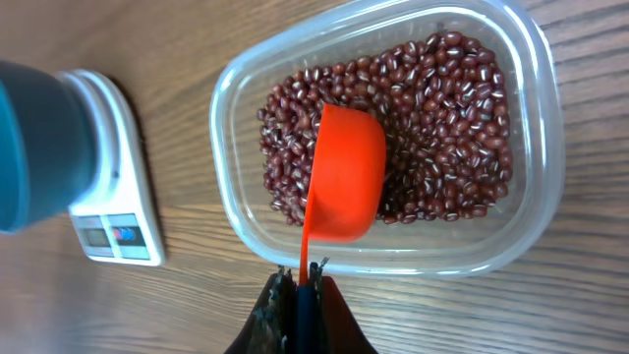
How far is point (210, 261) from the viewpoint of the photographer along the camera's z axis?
1.022 feet

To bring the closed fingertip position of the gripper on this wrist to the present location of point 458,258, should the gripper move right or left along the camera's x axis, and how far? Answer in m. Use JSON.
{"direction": "right", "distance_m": 0.059}

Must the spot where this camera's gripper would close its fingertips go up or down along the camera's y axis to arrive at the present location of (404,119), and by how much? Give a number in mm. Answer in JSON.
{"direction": "up", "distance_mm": 64}

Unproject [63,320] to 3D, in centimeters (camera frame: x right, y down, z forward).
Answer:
(-41.5, 24.1, 52.7)

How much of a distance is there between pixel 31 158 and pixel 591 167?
0.378m

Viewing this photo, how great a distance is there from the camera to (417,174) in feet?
0.554

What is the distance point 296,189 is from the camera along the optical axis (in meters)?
0.192

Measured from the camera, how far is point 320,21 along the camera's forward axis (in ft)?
0.458

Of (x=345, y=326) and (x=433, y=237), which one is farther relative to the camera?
(x=433, y=237)

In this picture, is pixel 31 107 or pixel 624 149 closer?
pixel 624 149

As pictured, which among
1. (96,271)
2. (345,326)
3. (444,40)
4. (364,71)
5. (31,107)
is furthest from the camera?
(96,271)

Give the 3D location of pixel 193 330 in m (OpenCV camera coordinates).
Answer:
(-0.129, 0.169, 0.344)

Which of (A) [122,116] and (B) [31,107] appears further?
(A) [122,116]

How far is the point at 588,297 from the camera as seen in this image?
16.4cm

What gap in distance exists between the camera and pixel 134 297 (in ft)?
1.306

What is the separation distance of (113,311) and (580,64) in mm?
543

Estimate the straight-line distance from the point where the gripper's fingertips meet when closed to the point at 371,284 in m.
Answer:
0.146

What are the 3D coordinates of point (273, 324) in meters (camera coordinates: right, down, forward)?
(-0.008, 0.030, 0.063)

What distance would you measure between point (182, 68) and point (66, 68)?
224 mm

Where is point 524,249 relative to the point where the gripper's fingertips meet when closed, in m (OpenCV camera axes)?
(0.076, -0.008, 0.018)

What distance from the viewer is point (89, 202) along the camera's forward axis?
346mm

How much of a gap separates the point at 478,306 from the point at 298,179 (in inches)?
5.27

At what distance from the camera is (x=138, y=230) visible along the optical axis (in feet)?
1.098

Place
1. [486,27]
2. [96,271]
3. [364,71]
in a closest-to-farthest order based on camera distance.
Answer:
1. [486,27]
2. [364,71]
3. [96,271]

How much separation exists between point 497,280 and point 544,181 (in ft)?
0.334

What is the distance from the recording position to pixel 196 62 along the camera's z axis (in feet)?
0.924

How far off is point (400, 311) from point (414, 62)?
16.2 centimetres
